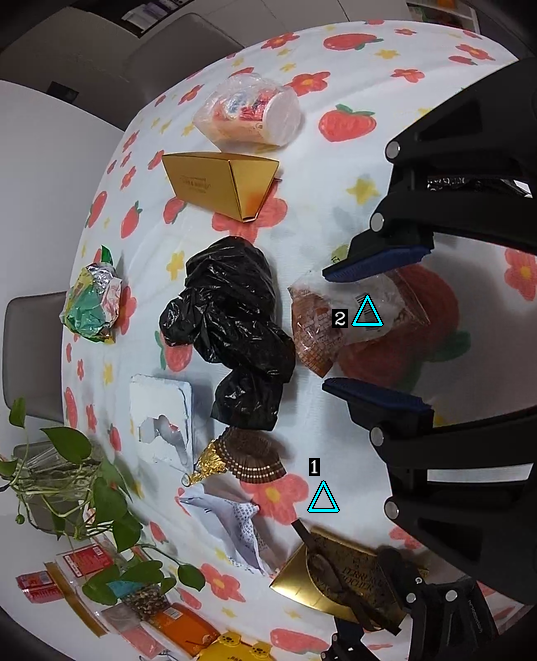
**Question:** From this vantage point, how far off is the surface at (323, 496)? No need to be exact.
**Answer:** 134 mm

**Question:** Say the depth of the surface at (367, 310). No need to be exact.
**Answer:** 113 mm

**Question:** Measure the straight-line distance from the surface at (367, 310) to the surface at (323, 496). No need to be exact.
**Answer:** 117 mm

